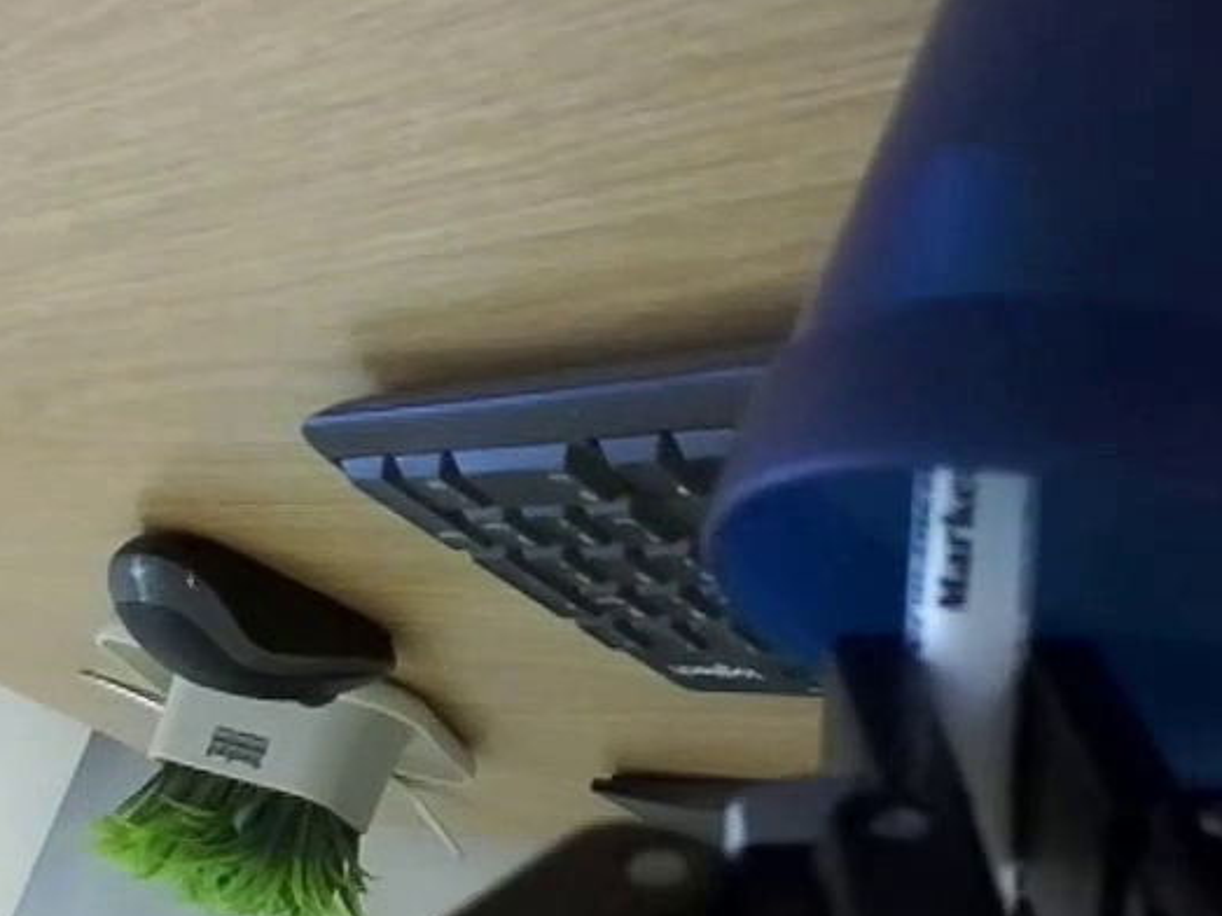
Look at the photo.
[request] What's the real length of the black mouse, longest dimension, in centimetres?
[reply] roughly 8.7 centimeters
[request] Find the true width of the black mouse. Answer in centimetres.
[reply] roughly 4.4 centimeters
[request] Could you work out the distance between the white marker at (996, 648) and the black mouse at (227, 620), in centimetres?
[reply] roughly 41.9 centimeters
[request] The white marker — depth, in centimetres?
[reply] roughly 15.8 centimeters
